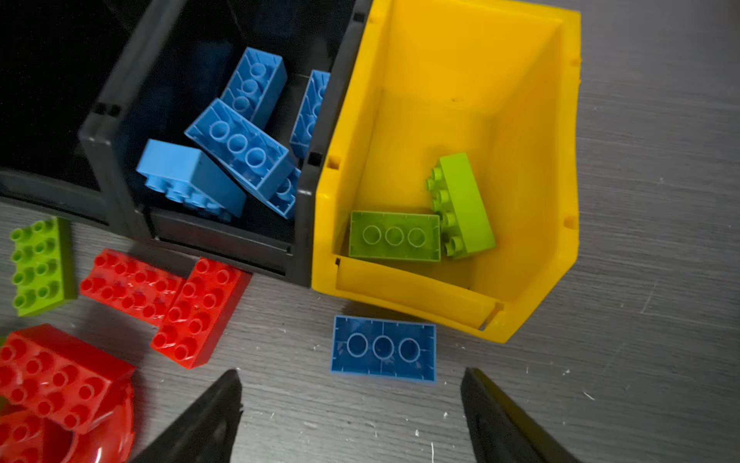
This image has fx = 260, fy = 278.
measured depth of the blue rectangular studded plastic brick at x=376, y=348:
0.165 metres
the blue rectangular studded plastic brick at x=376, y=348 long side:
0.064 metres
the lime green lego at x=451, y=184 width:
0.031 metres
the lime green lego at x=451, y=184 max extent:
0.064 metres
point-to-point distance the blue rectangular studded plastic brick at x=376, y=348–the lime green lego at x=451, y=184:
0.112 metres
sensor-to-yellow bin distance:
0.194 metres
